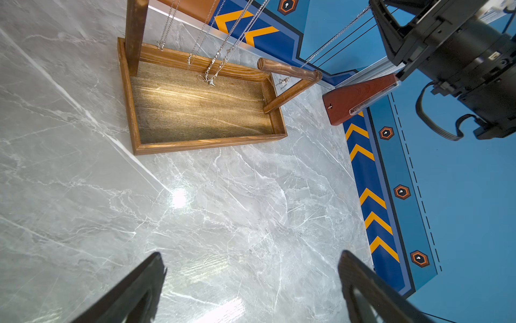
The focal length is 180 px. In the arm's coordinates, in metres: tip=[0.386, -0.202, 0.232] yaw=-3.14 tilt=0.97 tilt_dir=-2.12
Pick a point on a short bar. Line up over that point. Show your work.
Short bar: at (287, 71)
Going straight down, the gripper lands at: (161, 236)
Gap right in the picture ≈ 0.115 m
Gap up in the picture ≈ 0.224 m
Picture right, in the arm's axes = (cos(yaw), sin(yaw)) = (cos(-3.14), sin(-3.14)) = (-1.000, -0.002)
Picture up, in the arm's axes = (-sin(yaw), cos(yaw)) = (0.002, -1.000)
Move = gap right × picture right + gap up × picture up = 0.115 × (-1.000, -0.002) + 0.224 × (0.002, -1.000) = (-0.115, -0.224) m
Target = tip + move = (0.386, -0.202) + (-0.115, -0.224) = (0.271, -0.426) m
Length of the move = √((-0.115)² + (-0.224)²) = 0.252 m
Lined up to begin with (within 0.02 m)? 0.252 ≥ 0.02, so no
